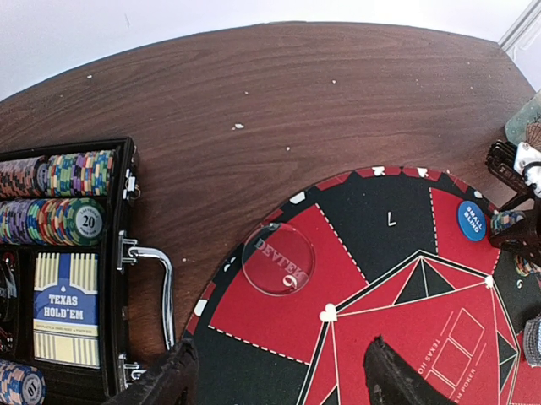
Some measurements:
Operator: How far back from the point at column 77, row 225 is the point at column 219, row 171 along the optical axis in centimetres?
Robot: 7.1 centimeters.
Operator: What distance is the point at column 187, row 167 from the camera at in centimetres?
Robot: 25.4 centimeters.
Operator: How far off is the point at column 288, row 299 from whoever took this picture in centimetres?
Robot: 22.6 centimeters.
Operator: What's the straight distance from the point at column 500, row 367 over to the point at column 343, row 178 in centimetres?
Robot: 29.1 centimeters.
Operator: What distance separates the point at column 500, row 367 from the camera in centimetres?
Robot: 22.6 centimeters.
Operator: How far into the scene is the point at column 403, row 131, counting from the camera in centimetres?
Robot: 31.3 centimeters.
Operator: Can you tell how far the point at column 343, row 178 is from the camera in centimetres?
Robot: 27.3 centimeters.
